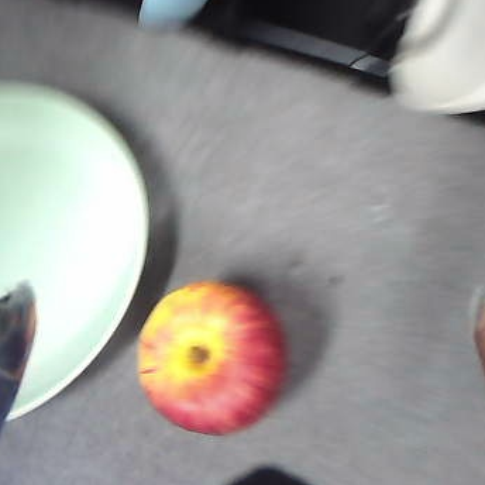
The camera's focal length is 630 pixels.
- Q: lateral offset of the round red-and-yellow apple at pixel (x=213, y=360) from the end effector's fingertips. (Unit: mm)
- 19 mm to the left
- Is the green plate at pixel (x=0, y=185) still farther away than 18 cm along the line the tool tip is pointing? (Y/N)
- Y
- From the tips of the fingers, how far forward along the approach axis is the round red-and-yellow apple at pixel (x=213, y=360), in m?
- around 0.121 m
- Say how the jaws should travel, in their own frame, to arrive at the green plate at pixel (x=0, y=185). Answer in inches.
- 6.2 in to the left, 2.8 in down, 9.7 in forward
